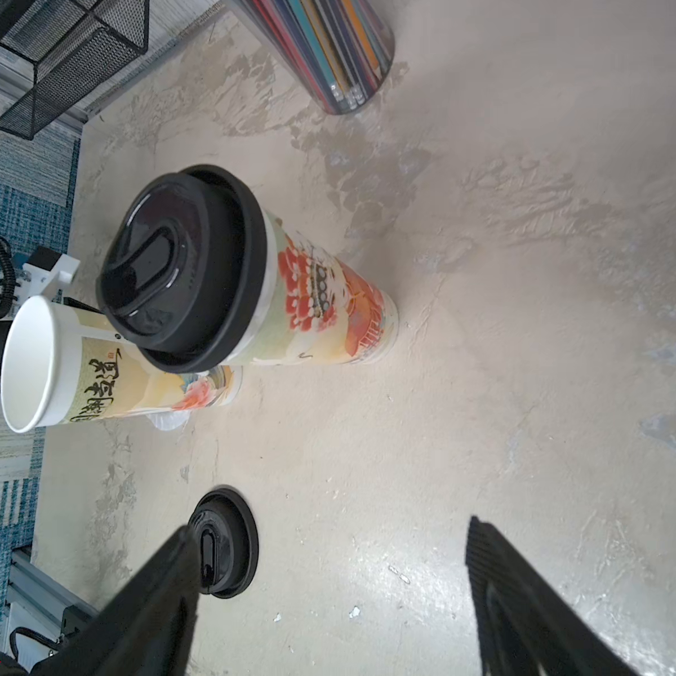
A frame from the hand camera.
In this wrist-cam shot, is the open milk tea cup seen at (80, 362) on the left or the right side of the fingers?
left
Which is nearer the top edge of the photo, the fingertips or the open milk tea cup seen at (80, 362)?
the open milk tea cup seen at (80, 362)
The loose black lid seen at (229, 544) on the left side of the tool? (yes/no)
yes
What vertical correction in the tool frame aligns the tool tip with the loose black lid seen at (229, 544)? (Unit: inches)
8.8 down
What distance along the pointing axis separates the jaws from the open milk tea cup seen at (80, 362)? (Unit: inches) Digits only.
6.2
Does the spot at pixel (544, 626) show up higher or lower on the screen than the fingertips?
lower
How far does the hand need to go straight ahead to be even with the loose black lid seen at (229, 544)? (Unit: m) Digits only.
0.165
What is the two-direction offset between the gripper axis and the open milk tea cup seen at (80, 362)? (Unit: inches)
6.8 left and 1.6 down
